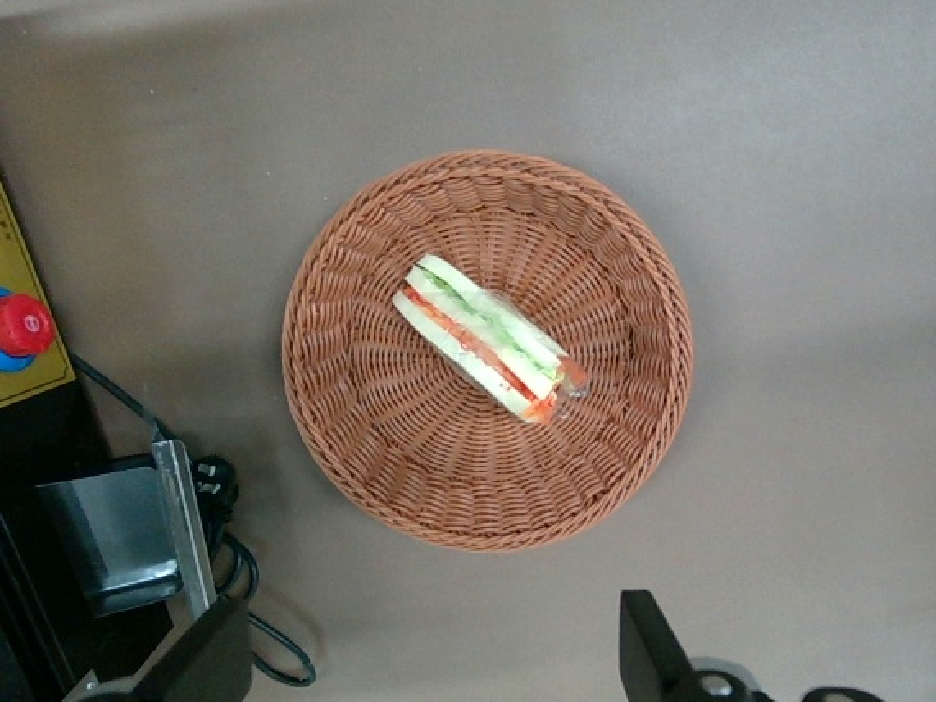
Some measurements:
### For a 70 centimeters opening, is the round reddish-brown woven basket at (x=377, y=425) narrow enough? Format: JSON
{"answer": true}

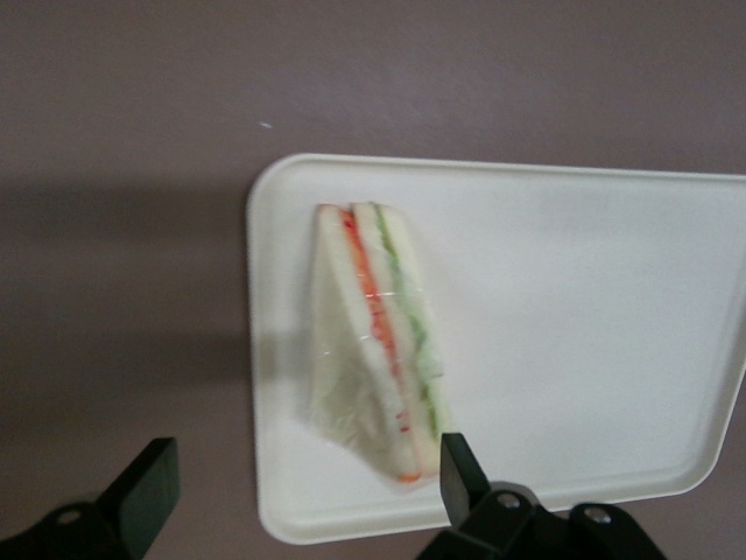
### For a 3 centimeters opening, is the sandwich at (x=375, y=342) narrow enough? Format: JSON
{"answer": false}

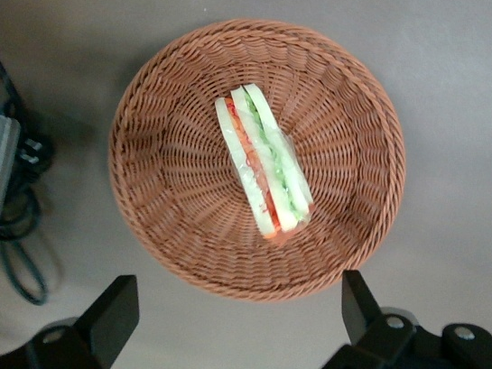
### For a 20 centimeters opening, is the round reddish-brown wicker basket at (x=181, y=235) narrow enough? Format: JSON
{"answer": false}

